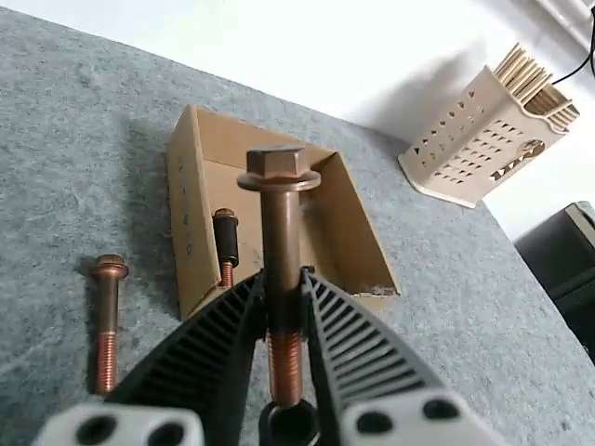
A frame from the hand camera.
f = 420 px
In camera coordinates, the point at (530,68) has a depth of 528 mm.
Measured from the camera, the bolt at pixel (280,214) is 104 mm away.
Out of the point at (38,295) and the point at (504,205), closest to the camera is the point at (38,295).
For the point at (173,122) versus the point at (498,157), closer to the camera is the point at (173,122).
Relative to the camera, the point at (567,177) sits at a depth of 1002 mm.
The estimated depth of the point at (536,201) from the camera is 1062 mm.
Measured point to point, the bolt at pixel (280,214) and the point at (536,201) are 1135 mm apart.
